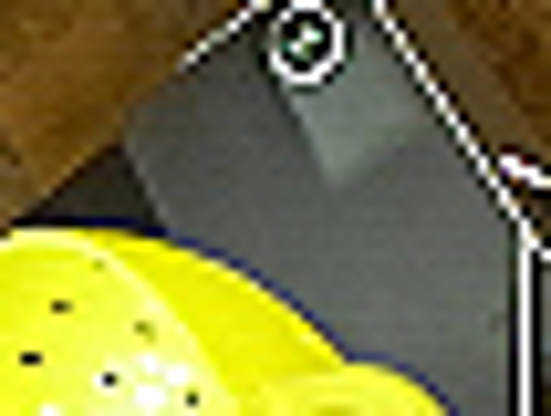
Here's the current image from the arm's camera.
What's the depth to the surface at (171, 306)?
Roughly 16.3 centimetres.
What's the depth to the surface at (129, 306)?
Roughly 18.0 centimetres.
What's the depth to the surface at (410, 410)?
Roughly 14.6 centimetres.
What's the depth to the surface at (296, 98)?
Roughly 64.9 centimetres.
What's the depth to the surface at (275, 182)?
Roughly 65.3 centimetres.
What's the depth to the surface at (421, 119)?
Roughly 60.5 centimetres.
